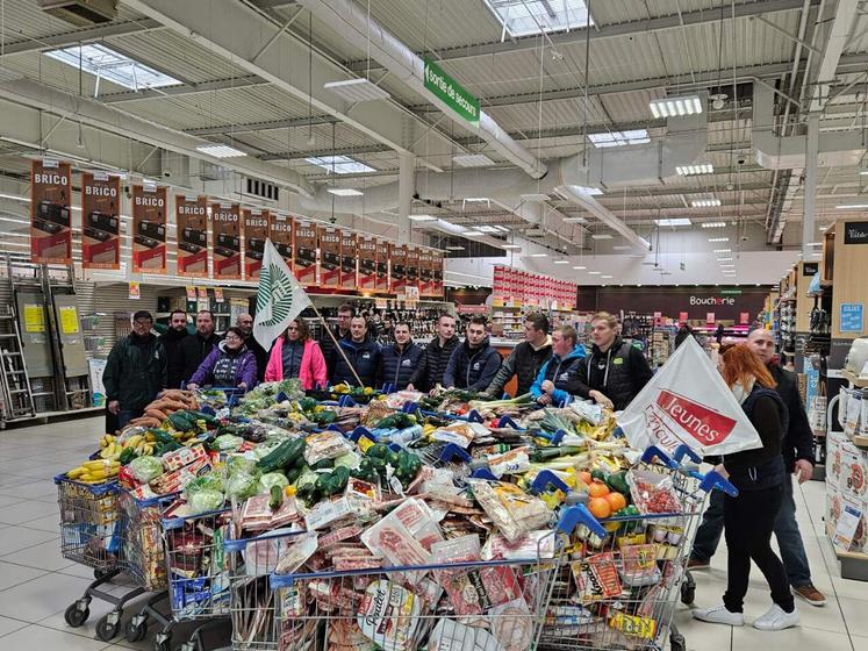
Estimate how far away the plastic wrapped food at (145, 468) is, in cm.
320.7
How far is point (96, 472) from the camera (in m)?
3.510
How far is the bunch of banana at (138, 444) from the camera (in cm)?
374.1
